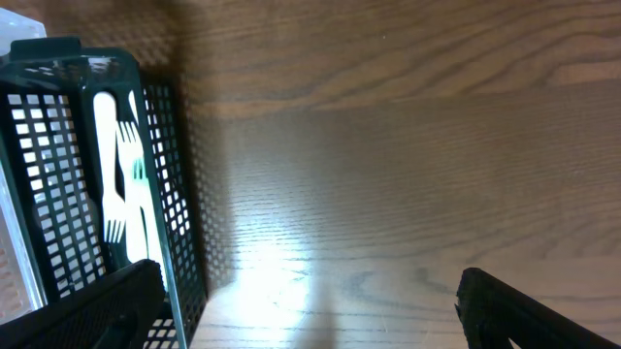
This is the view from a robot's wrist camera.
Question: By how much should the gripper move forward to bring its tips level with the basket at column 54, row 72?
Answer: Roughly 7.9 in

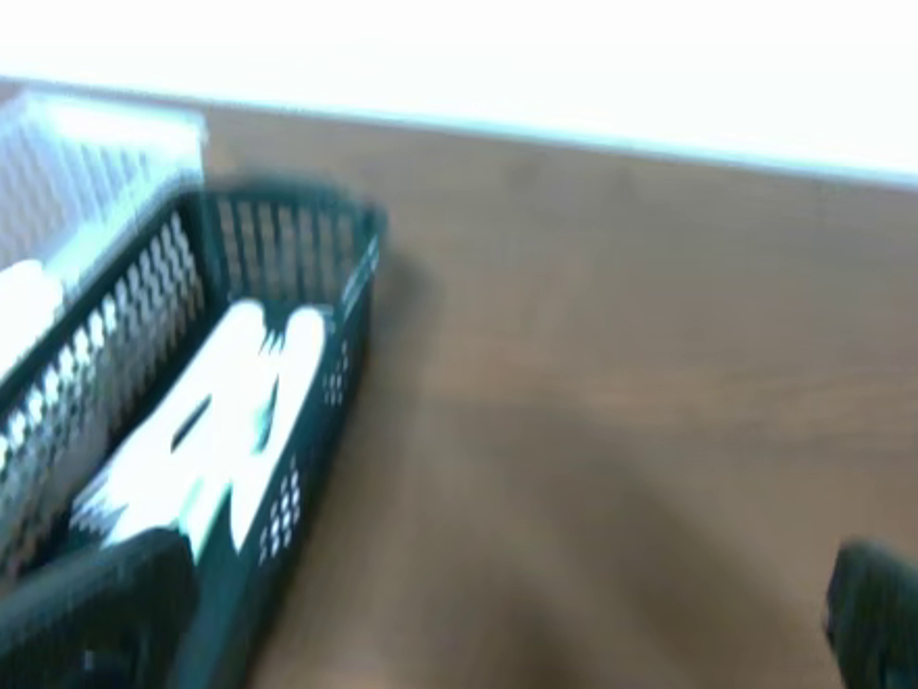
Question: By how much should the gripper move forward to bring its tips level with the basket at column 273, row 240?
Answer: Roughly 12.7 in

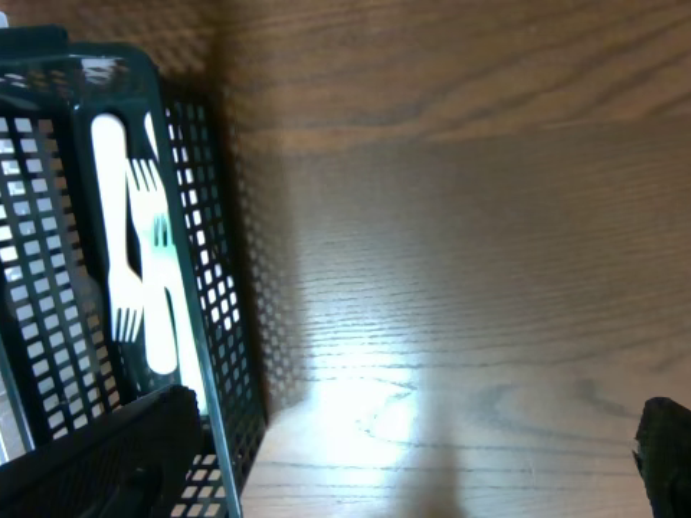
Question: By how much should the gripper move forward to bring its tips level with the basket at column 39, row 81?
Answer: Roughly 7.8 in

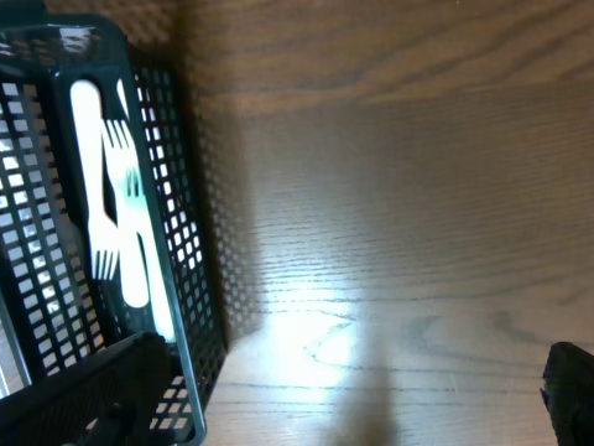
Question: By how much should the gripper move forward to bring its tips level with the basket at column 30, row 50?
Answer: Roughly 7.9 in

